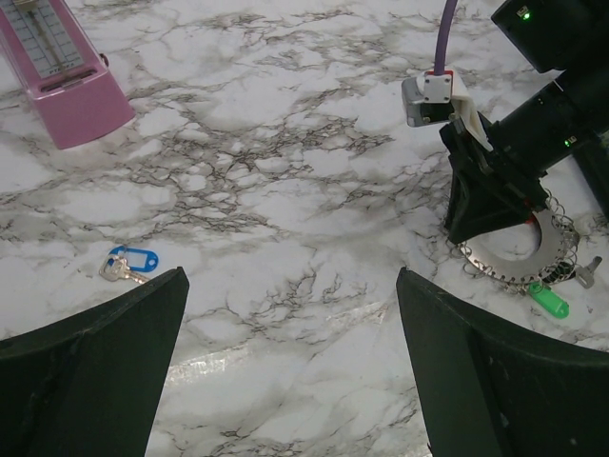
Prompt: Measure the gap from the fingertips to the blue-headed key at (x=132, y=263). (in centimetres)
Response: From the fingertips, the distance to the blue-headed key at (x=132, y=263) comes to 27.7 centimetres.

Prompt: Measure the gap from the fingertips to the silver key at (x=587, y=271). (in centimetres)
Response: From the fingertips, the distance to the silver key at (x=587, y=271) comes to 44.6 centimetres.

